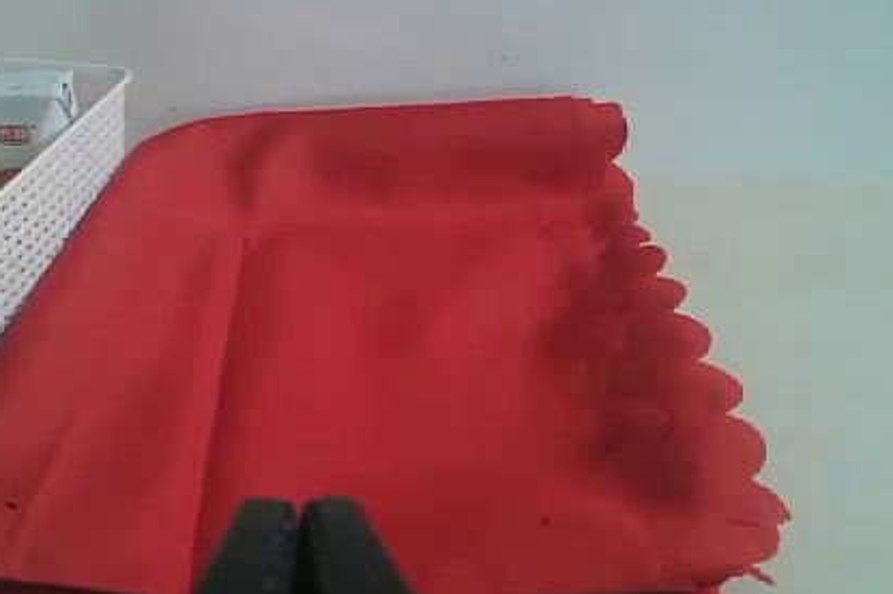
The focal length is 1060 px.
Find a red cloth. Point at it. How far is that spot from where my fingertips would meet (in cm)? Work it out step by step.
Where the fingertips would meet: pixel (305, 578), depth ≈ 12.0 cm
Red cloth: pixel (404, 307), depth ≈ 52.1 cm
Ahead = object depth - fingertip depth = 52.1 - 12.0 = 40.1 cm
Right of the fingertips ≈ 5.4 cm
Down from the fingertips ≈ -2.1 cm
Distance = sqrt(ahead^2 + right^2 + down^2) = sqrt(40.1^2 + 5.4^2 + (-2.1)^2) = 40.5 cm
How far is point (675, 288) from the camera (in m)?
0.497
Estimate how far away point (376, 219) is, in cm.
60.4
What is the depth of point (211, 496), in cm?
40.2
